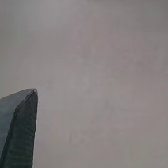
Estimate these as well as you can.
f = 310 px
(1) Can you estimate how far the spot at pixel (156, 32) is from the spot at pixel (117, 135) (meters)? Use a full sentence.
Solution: The Euclidean distance from the spot at pixel (117, 135) to the spot at pixel (156, 32) measures 0.101 m.
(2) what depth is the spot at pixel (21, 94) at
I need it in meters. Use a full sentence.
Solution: The spot at pixel (21, 94) is at a depth of 0.090 m.
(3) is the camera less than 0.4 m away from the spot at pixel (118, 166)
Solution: Yes.
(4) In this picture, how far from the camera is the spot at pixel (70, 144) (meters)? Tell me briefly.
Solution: The spot at pixel (70, 144) sits 0.201 m from the camera.
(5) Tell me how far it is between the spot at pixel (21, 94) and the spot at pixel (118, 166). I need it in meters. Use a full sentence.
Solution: The spot at pixel (21, 94) and the spot at pixel (118, 166) are 0.116 m apart.
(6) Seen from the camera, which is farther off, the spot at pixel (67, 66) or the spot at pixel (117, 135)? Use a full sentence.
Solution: In terms of distance to the camera, between the spot at pixel (67, 66) and the spot at pixel (117, 135) the larger belongs to the spot at pixel (67, 66).
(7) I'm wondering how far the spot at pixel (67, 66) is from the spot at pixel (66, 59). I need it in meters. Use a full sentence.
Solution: The straight-line distance between the spot at pixel (66, 59) and the spot at pixel (67, 66) is 0.008 m.
